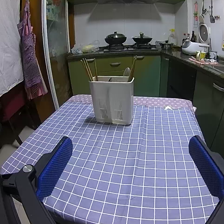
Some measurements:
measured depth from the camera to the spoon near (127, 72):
48.0 centimetres
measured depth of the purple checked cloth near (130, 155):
36.9 centimetres
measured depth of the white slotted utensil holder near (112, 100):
46.3 centimetres
